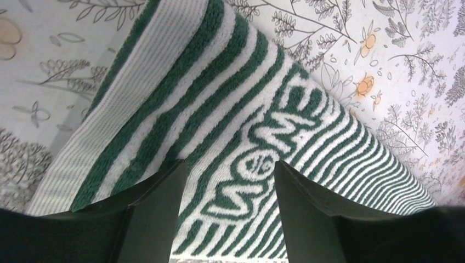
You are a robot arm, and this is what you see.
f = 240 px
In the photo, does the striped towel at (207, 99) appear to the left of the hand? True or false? true
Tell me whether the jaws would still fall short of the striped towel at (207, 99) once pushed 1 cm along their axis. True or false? true
